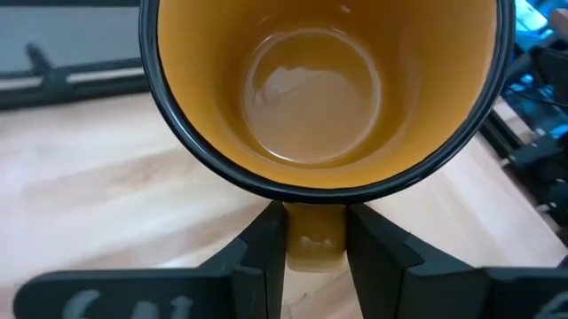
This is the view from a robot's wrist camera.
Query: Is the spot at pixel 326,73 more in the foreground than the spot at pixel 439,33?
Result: no
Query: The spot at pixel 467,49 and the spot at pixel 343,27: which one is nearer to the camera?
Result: the spot at pixel 467,49
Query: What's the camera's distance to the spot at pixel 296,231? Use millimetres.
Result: 96 mm
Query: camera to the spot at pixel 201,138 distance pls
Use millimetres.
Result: 78 mm
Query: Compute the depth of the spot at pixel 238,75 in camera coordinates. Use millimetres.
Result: 123 mm
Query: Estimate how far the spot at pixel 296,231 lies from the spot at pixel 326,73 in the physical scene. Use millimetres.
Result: 70 mm
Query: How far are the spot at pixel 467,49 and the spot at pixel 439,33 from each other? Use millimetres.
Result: 13 mm
